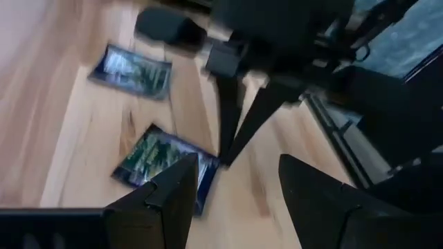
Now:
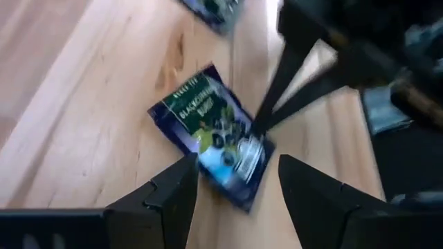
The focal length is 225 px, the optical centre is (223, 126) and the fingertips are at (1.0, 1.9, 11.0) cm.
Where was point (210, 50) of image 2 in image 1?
[154, 114]
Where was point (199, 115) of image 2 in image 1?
[147, 164]
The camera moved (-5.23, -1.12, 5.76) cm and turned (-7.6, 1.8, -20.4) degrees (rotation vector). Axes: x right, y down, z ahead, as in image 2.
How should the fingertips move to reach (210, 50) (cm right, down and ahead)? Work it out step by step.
In image 1: (154, 114)
Lens distortion: small
Without the rotation = (154, 114) rotated by (7.6, -1.8, 20.4) degrees = (159, 58)
Disparity in x = 159 - 210 = -51 px
Pixels from centre = 159 - 223 = -64 px
Depth = (focal length × move right - pixels from centre × move ahead) / disparity = (225 × (-5.23) - (-64) × 5.76) / (-51) = (-1176.75 - (-368.64)) / (-51) = -808.11 / (-51) = 15.8 cm
Right of the camera = (x - centre x) × depth / focal length = (210 - 223) × 15.8 / 225 = -0.9 cm
Down from the camera = (y - centre y) × depth / focal length = (50 - 126) × 15.8 / 225 = -5.3 cm
Offset = (right, down, depth) - fingertips = (-0.9, -5.3, 15.8) - (1.0, 1.9, 11.0) = (-1.9, -7.2, 4.8) cm
Would the fingertips close on that exact spot? no
